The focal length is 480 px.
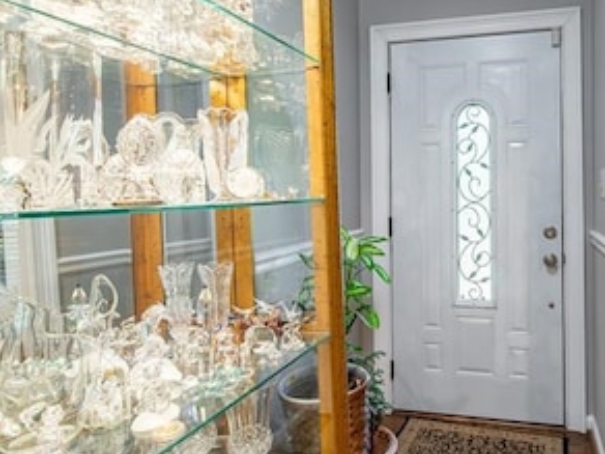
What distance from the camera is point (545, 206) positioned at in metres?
2.28

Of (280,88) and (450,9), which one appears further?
(450,9)

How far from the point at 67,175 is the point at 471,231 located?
2.00 meters

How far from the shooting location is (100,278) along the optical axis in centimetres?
125

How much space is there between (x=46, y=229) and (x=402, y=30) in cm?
203

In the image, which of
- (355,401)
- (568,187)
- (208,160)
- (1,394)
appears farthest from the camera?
(568,187)

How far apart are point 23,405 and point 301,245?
2.10 feet

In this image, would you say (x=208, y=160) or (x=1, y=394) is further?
(x=208, y=160)

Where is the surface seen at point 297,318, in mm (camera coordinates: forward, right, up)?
(1376, 12, -241)

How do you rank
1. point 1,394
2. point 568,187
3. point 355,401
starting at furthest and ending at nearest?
point 568,187 → point 355,401 → point 1,394

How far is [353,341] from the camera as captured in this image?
2.65 metres

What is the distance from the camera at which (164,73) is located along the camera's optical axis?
1.26 metres

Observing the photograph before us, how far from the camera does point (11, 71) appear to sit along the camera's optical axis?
1036 mm

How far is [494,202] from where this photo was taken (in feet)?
7.92

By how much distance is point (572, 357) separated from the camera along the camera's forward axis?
88.3 inches

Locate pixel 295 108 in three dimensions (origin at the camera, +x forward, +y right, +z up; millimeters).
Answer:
(1340, 1, 327)

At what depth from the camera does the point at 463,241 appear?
2526 mm

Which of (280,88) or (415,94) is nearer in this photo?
(280,88)

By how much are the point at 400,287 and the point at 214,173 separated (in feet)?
5.78

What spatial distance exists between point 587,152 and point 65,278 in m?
2.17

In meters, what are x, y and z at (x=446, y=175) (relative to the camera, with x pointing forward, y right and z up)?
(2.53, 0.81, 0.29)

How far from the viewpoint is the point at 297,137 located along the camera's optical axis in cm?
134

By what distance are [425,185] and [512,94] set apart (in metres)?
0.69
